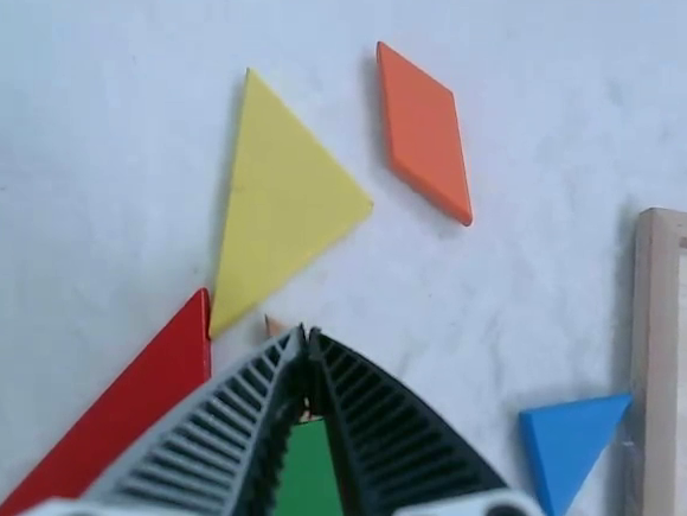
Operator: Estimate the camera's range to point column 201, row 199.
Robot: 17.5cm
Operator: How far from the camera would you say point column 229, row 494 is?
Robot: 8.1cm
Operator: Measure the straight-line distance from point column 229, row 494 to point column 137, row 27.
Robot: 17.2cm
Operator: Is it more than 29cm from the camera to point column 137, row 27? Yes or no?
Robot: no
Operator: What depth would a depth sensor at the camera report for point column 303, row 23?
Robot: 19.5cm
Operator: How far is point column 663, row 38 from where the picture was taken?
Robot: 20.0cm
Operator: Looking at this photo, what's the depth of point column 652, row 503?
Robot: 15.6cm
